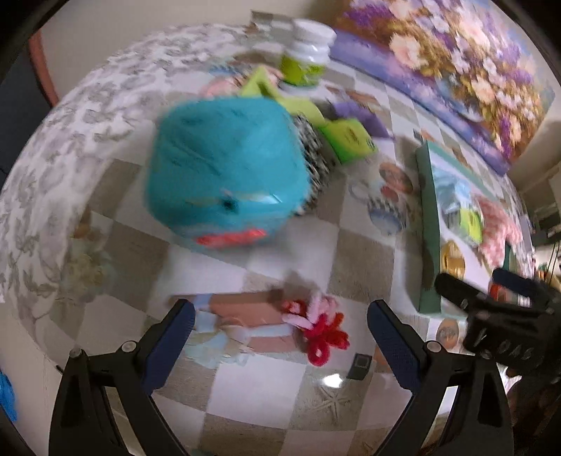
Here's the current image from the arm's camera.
- depth margin pixel x=401, y=277 over pixel x=295, y=376 (centimetres): 4.2
- farther from camera (pixel x=376, y=126 vs pixel x=249, y=307): pixel x=376, y=126
- pixel x=274, y=401 camera range (centimetres): 13.5
- pixel x=220, y=127 camera distance (centimetres): 9.4
- estimated depth of pixel x=385, y=389 (centimetres): 15.1
- 3D distance between pixel x=401, y=277 and pixel x=295, y=376 (centimetres): 13.7
